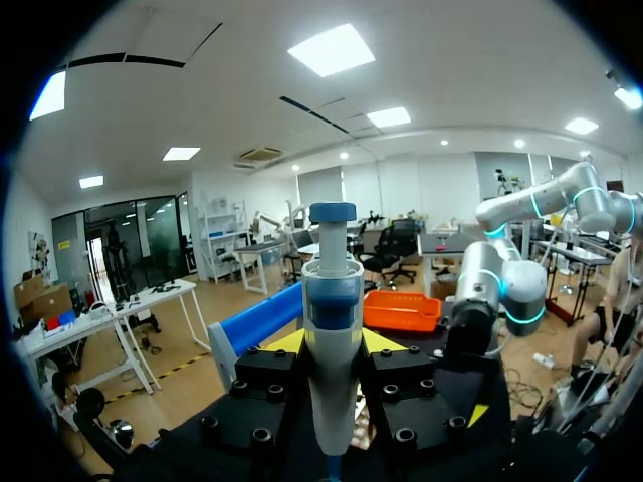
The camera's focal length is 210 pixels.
Could you figure out which of the surface at (228,97) and the surface at (194,378) is farther away? The surface at (228,97), by depth.
If you measured from the camera, would the surface at (211,134) or the surface at (454,211) be closer? The surface at (211,134) is closer to the camera.
In this picture, how far from the camera is the surface at (197,326)? [meters] Maybe 2.25 m.
Estimate how far from the lens the surface at (243,152) is. [meters] I'd say 3.65 m.
